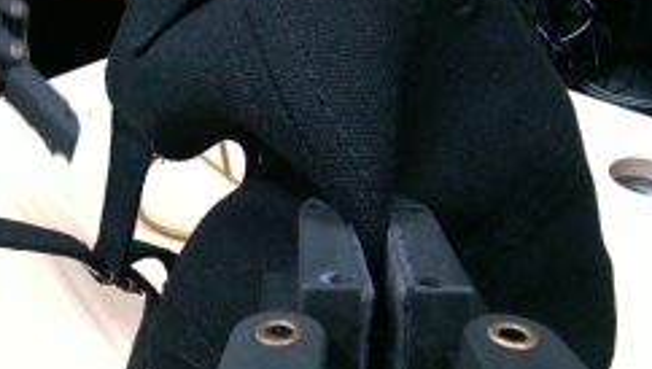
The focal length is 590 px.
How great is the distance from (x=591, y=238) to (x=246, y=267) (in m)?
0.080

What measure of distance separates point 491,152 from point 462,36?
0.077 feet

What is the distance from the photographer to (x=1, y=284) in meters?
0.397

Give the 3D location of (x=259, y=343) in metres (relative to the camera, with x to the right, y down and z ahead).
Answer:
(-0.008, 0.018, 0.067)

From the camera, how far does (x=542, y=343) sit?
0.068m

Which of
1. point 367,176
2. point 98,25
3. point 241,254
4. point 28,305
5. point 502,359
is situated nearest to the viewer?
point 502,359

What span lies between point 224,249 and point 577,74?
1.876 m

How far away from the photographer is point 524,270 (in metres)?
0.133

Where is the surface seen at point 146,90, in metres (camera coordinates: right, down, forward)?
(-0.041, -0.021, 0.131)

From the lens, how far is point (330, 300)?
7.7cm

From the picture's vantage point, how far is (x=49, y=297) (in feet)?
1.259

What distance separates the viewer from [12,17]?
0.814 feet

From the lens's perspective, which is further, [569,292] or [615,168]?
[615,168]

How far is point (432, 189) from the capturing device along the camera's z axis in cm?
11.6

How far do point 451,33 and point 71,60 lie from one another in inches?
51.65

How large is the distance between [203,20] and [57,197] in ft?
1.358

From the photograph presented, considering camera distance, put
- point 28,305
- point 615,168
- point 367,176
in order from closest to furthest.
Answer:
point 367,176
point 28,305
point 615,168

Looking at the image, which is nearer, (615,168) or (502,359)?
(502,359)

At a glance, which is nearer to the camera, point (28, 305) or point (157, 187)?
point (28, 305)

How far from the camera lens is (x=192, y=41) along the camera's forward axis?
0.112 meters

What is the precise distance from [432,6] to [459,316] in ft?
0.187

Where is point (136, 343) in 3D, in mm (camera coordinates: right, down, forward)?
(-104, 87, 314)

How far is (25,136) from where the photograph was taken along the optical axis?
561 mm
